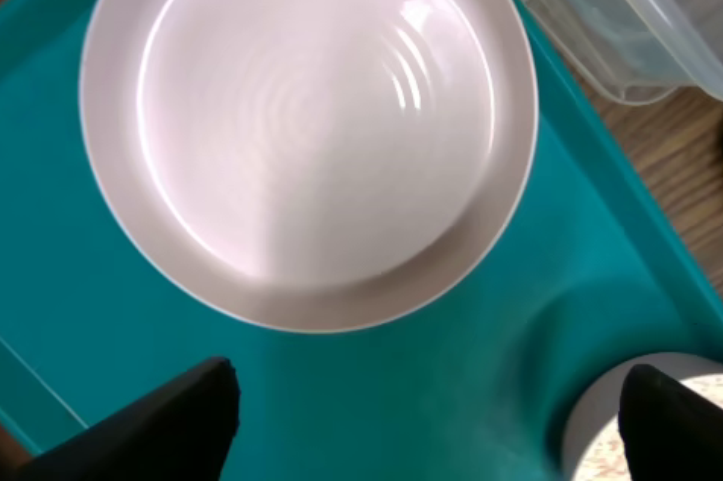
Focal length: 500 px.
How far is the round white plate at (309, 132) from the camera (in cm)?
20.7
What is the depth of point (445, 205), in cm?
22.1
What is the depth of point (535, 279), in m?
0.24
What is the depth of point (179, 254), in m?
0.22
